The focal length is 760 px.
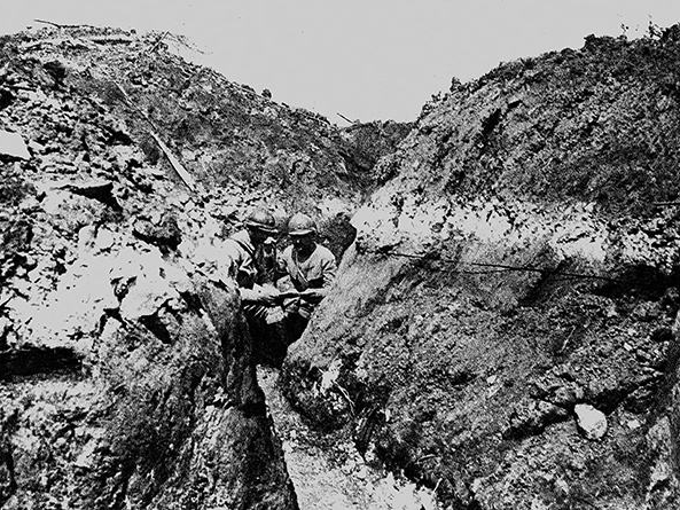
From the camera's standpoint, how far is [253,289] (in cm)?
746

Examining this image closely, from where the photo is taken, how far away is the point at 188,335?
433 cm

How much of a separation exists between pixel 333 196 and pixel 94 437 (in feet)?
30.6

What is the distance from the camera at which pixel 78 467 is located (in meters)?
3.69

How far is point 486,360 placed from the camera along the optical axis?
592 cm

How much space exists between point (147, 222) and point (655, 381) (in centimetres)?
330

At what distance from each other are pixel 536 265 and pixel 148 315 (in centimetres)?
324

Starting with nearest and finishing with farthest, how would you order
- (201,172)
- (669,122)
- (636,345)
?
(636,345), (669,122), (201,172)

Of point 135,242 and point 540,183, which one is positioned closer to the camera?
point 135,242

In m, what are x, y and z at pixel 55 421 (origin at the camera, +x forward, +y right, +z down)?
(3.70, -1.38, 0.81)

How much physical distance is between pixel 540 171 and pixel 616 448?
9.16ft

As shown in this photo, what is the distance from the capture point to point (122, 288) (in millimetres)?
4150

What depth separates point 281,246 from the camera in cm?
929

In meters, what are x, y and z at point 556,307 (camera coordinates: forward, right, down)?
(5.72, 1.62, 0.39)

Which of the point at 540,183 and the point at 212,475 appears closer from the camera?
the point at 212,475

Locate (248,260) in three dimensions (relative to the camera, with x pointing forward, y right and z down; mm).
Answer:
(7534, -905, 57)

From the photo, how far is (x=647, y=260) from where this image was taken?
5.24 meters

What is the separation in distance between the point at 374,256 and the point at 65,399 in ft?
13.8

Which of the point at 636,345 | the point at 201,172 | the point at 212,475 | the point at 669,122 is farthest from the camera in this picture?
the point at 201,172

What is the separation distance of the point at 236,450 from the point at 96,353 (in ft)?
3.31

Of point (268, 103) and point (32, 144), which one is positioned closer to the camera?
point (32, 144)

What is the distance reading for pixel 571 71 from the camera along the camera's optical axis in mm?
7430

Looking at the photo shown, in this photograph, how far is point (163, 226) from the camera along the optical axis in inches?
186
